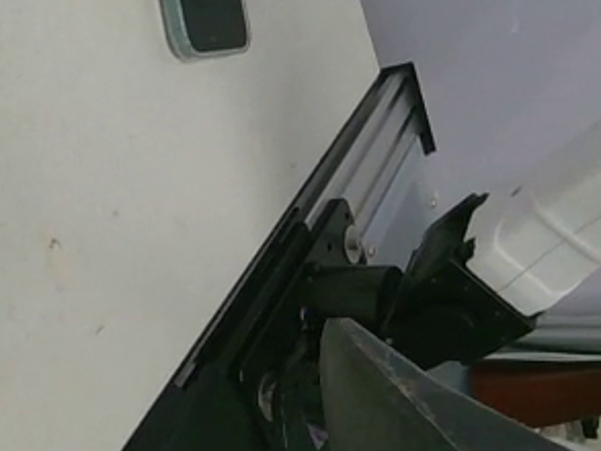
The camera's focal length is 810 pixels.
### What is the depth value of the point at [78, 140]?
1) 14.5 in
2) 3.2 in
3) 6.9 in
1) 14.5 in

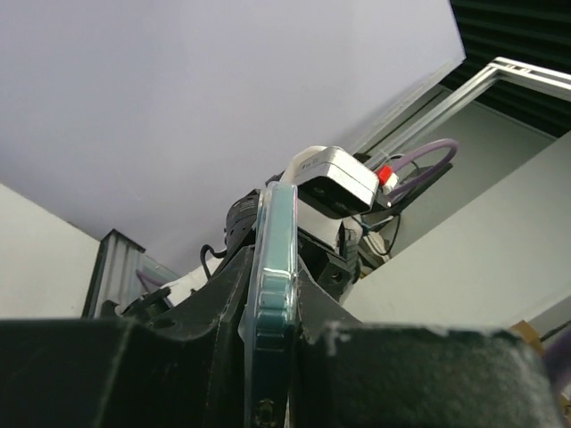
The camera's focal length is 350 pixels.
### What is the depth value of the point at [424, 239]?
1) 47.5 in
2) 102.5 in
2) 102.5 in

